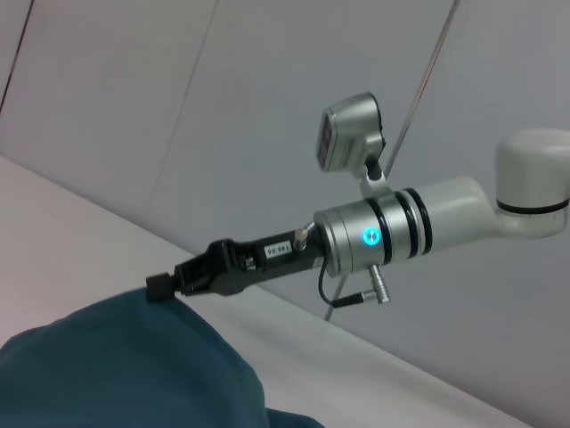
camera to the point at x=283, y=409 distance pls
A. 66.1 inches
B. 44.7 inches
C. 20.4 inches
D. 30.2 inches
C
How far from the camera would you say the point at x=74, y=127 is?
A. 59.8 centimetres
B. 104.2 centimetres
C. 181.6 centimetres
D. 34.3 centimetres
B
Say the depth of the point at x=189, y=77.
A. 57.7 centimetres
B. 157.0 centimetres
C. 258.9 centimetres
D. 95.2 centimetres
D
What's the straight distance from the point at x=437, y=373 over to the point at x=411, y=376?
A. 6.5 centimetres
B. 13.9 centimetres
A
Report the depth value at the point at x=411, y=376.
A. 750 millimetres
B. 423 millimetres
A
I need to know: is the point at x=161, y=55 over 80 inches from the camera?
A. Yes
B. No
B
